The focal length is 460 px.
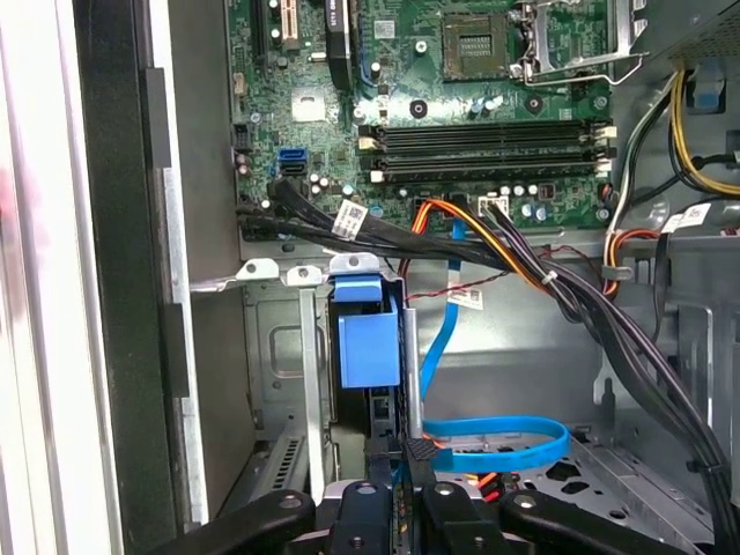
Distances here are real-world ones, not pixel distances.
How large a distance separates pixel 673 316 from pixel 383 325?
250mm

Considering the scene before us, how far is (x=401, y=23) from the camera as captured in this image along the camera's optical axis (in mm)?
293

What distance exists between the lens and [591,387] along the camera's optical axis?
12.85 inches

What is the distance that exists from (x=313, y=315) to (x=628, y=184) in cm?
24.2

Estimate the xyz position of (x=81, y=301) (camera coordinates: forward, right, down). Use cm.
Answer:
(32.2, -20.2, 1.3)

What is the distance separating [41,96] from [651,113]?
407 millimetres

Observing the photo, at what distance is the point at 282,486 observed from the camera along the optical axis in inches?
9.57

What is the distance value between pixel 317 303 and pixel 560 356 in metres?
0.225

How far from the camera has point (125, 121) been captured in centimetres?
14.2

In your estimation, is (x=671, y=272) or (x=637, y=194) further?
(x=637, y=194)

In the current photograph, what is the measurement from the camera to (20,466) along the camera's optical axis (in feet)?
1.083

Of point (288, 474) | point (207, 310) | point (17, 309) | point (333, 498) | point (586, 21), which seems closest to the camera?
point (333, 498)

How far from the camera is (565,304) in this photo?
0.245 meters

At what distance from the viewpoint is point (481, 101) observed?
11.66 inches

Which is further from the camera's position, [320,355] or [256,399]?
[256,399]

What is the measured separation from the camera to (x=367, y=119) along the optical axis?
0.974 feet

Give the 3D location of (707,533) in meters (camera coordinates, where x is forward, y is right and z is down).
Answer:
(0.207, 0.155, 0.115)

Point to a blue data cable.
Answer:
(509, 459)
